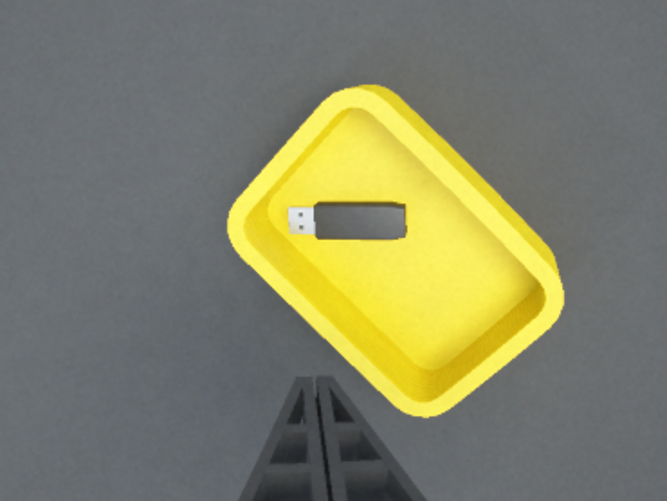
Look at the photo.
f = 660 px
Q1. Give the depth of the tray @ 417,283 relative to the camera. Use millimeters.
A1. 283 millimeters

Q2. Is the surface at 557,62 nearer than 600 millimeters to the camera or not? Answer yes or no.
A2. Yes

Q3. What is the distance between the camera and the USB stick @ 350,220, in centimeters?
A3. 27.3 centimeters

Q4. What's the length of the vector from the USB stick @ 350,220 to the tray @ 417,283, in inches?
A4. 1.6 inches

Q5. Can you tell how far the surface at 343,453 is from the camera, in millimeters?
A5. 140 millimeters

